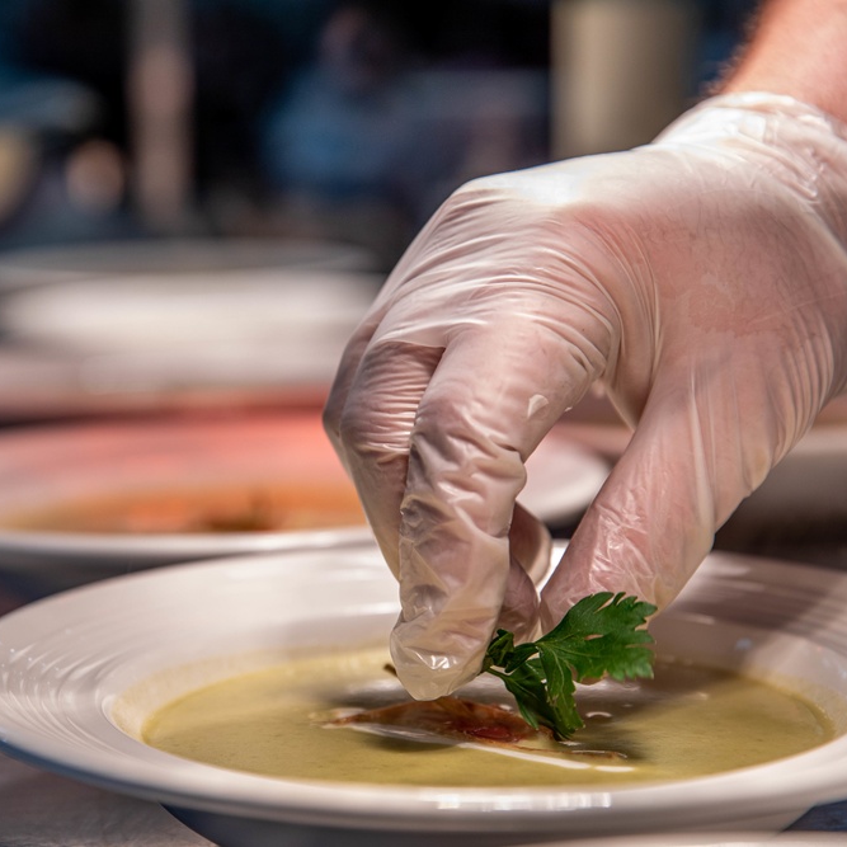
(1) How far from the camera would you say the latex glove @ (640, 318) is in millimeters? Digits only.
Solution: 579
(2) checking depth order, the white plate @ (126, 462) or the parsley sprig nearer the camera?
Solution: parsley sprig
